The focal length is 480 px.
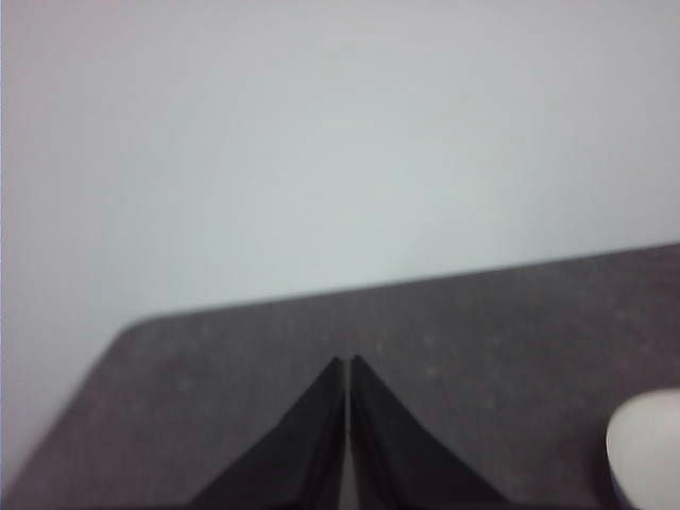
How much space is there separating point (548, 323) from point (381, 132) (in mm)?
348

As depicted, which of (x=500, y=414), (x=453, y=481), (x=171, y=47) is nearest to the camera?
(x=453, y=481)

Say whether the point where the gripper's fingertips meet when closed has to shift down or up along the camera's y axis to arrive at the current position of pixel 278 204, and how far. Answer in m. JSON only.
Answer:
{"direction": "up", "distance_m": 0.106}

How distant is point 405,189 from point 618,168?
0.343 m

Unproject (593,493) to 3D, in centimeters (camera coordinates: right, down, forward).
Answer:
(19.2, 18.6, 37.9)

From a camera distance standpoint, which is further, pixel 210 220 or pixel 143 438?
pixel 210 220

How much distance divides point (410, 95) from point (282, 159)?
0.204m

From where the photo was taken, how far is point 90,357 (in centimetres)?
75.6

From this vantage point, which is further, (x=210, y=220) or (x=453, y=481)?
(x=210, y=220)

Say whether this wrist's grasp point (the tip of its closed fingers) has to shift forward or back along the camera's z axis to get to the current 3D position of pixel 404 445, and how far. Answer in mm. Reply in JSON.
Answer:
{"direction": "back", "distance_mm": 43}

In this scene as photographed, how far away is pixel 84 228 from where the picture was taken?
2.267 ft

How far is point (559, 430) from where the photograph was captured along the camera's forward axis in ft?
1.471

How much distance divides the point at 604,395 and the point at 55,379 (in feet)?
2.514

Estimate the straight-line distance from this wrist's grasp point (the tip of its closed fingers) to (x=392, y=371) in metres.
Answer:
0.456

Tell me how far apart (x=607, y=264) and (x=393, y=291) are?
0.356 metres

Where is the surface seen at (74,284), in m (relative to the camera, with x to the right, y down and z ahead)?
(-0.402, 0.042, 0.714)

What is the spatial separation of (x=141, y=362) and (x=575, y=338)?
0.552m

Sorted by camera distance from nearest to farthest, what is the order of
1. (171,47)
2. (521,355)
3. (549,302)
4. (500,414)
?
(500,414) < (521,355) < (171,47) < (549,302)

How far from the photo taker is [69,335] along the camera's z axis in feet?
2.425

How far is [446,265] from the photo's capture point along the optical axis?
785 millimetres

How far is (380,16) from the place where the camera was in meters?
0.645

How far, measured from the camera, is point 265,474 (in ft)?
0.242

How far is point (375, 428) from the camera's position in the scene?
8.6 cm

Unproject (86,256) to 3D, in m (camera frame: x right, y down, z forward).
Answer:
(-0.379, 0.001, 0.704)

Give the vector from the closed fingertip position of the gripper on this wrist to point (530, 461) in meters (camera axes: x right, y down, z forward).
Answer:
(0.156, 0.148, 0.294)

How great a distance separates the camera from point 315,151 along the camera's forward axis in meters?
0.695

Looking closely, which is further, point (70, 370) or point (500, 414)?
point (70, 370)
